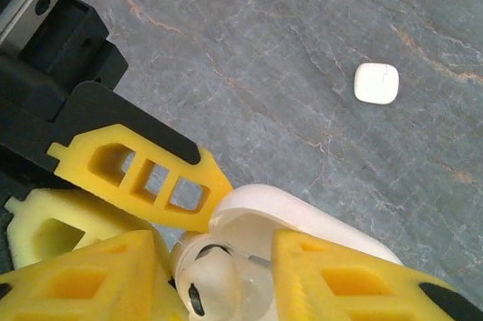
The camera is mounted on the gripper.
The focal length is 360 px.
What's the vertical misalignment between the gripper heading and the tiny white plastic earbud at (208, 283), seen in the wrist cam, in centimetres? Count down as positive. 1.0
